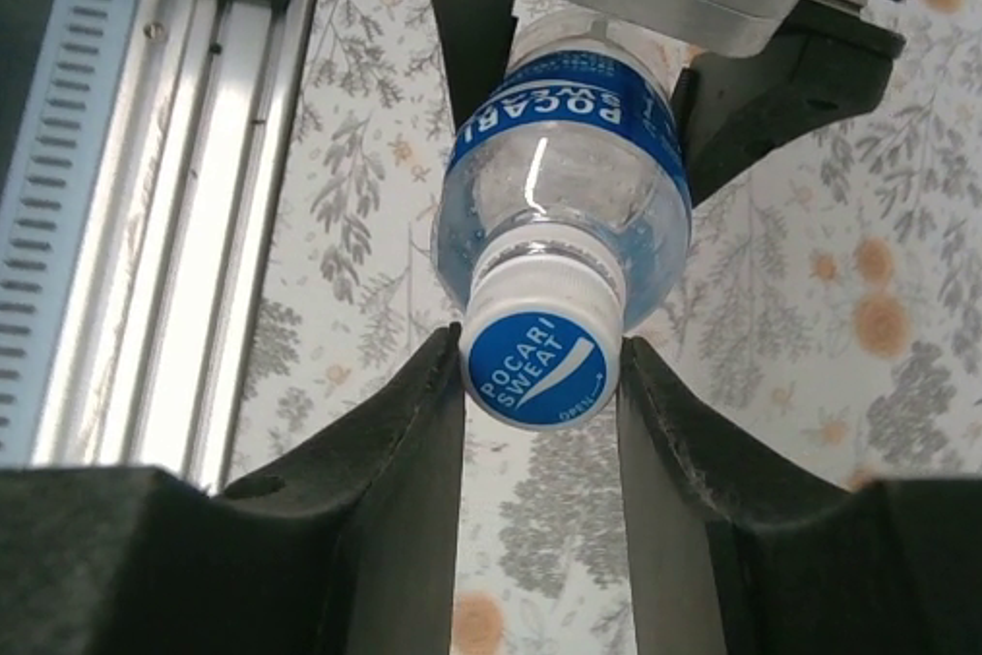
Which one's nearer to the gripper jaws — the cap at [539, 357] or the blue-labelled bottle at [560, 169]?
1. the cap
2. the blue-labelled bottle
1.

